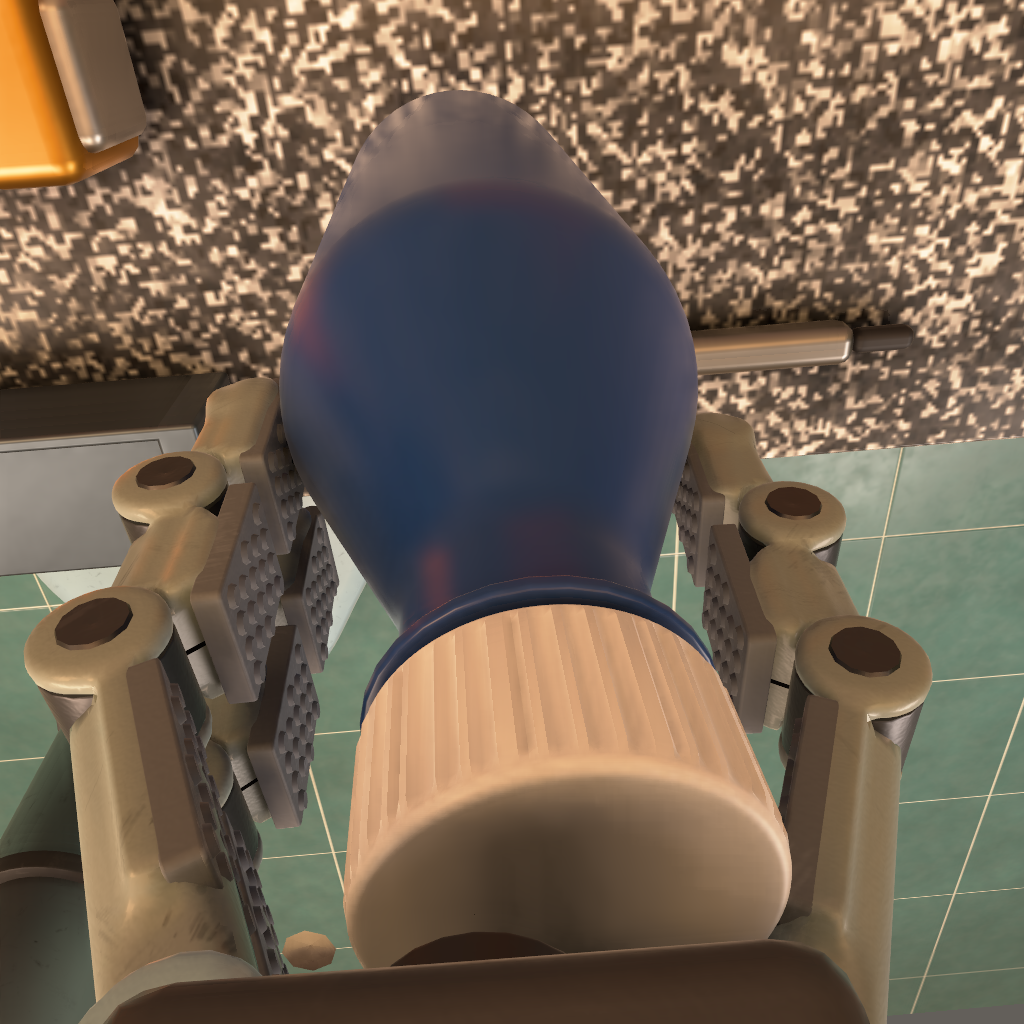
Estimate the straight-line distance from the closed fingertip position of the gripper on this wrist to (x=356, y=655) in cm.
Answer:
152.3

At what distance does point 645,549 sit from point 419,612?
2.6 centimetres

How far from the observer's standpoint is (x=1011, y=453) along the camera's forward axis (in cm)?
145.1

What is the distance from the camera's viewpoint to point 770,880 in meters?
0.058

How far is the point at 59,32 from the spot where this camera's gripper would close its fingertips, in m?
0.207

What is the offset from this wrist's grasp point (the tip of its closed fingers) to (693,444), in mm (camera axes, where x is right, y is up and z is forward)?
(33, 8, -8)

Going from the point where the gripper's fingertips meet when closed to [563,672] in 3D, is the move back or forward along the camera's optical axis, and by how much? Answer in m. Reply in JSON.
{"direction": "back", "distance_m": 0.089}

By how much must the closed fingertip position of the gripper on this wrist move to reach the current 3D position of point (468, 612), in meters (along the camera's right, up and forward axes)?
(0.000, -0.011, -0.080)

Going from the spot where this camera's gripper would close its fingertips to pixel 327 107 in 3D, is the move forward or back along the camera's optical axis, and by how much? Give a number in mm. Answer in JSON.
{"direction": "forward", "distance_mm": 156}

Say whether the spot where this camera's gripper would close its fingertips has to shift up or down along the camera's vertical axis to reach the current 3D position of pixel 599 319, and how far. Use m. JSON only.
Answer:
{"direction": "up", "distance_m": 0.021}

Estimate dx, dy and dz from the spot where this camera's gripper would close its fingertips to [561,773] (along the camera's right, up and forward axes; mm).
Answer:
(6, -19, -95)

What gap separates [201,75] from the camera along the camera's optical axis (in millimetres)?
295

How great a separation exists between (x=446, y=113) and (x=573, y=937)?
0.560ft

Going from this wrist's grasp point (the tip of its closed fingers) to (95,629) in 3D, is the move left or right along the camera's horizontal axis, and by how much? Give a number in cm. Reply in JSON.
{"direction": "left", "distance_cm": 4.1}

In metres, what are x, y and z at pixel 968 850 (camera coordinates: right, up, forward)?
(1.114, -0.826, 2.046)

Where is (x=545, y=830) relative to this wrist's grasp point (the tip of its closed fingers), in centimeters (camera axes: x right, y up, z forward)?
(0.5, -2.3, -9.3)

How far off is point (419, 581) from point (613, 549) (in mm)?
19

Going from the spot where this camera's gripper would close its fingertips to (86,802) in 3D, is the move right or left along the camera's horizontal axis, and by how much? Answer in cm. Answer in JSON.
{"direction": "left", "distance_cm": 3.6}

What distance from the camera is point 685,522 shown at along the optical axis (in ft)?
0.450

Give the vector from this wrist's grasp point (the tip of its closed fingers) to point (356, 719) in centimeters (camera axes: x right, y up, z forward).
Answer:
(-31.3, -42.4, 155.8)
